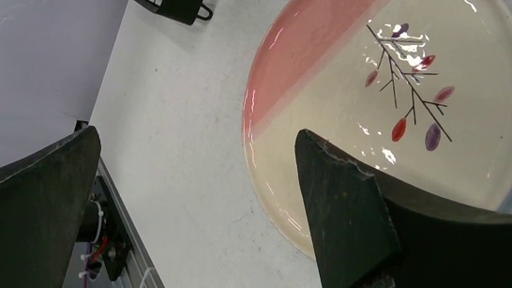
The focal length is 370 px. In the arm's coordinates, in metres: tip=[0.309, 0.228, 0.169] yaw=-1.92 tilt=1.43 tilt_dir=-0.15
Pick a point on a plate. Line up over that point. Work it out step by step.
Plate: pixel (384, 59)
Going straight down, the gripper lands at: (397, 183)
Offset right in the picture ≈ 0.020 m, ignoring height (the point only appears left of the landing spot because of the viewpoint)
Offset up in the picture ≈ 0.072 m
Picture right, in the arm's axes = (cos(yaw), sin(yaw)) = (cos(-1.92), sin(-1.92)) = (-0.342, -0.940)
Picture up, in the arm's axes = (-sin(yaw), cos(yaw)) = (0.940, -0.342)
Move = offset right × picture right + offset up × picture up = 0.020 × (-0.342, -0.940) + 0.072 × (0.940, -0.342) = (0.061, -0.043) m
Goal = tip + move = (0.309, 0.228) + (0.061, -0.043) = (0.370, 0.185) m
Distance to move = √(0.061² + (-0.043)²) = 0.075 m
Already lined up (within 0.02 m)? 0.075 ≥ 0.02, so no
